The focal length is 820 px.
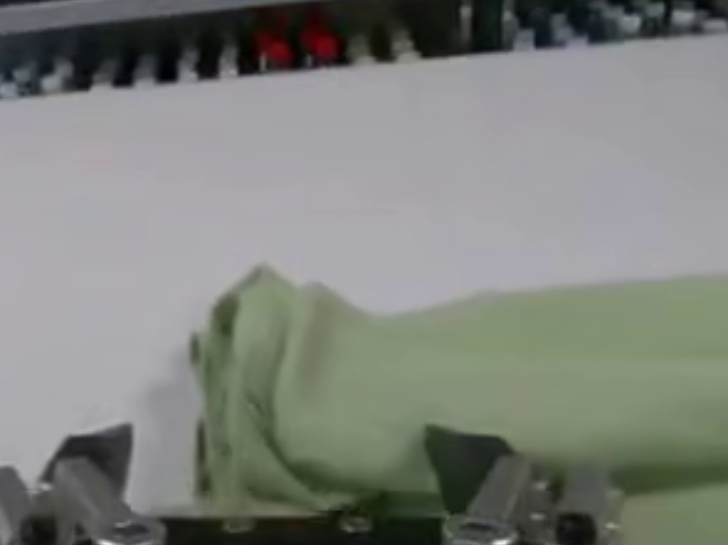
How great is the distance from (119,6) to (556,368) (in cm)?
109.9

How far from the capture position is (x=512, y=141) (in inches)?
18.97

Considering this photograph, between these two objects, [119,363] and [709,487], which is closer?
[709,487]

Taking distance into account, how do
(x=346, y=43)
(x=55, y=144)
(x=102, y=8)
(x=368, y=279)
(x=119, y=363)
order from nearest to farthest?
(x=119, y=363) → (x=368, y=279) → (x=55, y=144) → (x=102, y=8) → (x=346, y=43)

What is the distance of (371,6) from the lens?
146.6 cm

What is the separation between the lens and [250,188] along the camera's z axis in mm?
441

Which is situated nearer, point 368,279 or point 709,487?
point 709,487

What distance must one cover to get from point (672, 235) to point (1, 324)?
11.83 inches

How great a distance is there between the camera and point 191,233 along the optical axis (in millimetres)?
403

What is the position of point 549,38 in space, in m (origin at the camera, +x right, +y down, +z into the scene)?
(0.302, -0.392, 1.416)

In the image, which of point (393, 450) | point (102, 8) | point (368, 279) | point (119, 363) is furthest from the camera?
point (102, 8)

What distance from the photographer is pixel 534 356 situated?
315 mm

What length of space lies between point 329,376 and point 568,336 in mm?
93

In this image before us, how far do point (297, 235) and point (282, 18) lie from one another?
114.1 cm

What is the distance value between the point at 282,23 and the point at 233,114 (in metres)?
0.959

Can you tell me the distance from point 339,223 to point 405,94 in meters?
0.176

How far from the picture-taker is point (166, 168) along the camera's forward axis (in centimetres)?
46.7

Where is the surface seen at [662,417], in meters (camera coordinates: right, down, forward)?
(0.094, 0.047, 0.283)

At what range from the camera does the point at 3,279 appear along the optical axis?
36.7cm

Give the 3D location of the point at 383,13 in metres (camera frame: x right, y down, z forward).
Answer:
(0.031, -0.465, 1.474)

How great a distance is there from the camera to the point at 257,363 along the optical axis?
301 mm

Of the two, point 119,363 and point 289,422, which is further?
point 119,363

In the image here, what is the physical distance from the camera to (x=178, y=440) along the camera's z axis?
0.279 m
